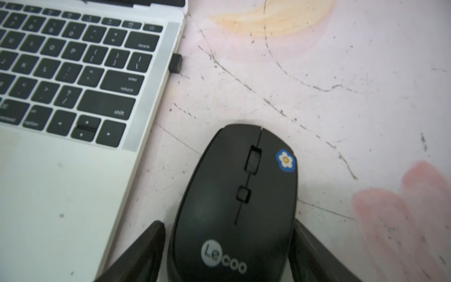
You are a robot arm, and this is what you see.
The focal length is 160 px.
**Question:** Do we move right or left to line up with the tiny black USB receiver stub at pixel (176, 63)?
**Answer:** left

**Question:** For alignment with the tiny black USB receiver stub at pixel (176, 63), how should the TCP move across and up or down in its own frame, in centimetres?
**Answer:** 3.8 left / 8.1 up

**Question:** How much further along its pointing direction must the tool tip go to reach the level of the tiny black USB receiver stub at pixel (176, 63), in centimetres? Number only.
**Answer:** 7.1

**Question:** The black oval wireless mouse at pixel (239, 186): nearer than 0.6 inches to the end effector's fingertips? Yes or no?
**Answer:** No.

